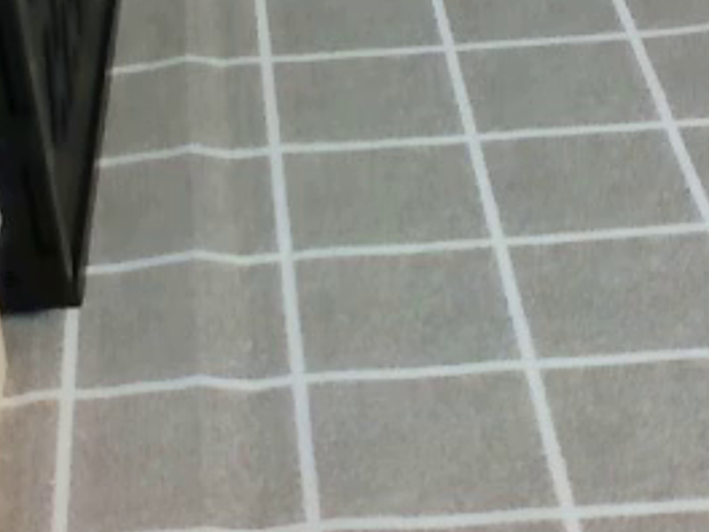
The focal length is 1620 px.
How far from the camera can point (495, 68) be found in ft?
1.415

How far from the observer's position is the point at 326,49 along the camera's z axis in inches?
17.21

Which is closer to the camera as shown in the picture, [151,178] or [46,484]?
[46,484]

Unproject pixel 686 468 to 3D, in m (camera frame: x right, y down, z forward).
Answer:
(0.066, 0.040, 0.329)

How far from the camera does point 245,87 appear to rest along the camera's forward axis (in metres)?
0.424

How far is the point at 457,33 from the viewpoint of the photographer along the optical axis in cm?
44.3

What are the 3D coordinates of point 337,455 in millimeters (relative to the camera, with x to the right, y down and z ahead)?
(-4, 38, 330)

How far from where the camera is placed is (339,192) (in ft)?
1.288

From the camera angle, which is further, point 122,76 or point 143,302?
point 122,76

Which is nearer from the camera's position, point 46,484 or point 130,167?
point 46,484

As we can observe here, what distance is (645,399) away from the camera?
0.343m

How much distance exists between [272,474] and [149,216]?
8.6 cm

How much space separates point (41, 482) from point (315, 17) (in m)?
0.176

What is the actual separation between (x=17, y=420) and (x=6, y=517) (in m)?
0.025

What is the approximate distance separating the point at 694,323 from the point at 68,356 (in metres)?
0.136

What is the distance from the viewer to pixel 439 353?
352mm

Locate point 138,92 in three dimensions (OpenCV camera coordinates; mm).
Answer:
(-56, -45, 422)

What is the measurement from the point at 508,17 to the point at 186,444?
0.574ft

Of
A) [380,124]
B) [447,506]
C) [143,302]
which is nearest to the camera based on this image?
[447,506]

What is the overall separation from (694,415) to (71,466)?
0.128m

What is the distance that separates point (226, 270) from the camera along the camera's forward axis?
37.1 cm

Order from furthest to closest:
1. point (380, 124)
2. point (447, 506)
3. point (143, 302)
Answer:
point (380, 124)
point (143, 302)
point (447, 506)

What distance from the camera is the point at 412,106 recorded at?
0.418 metres
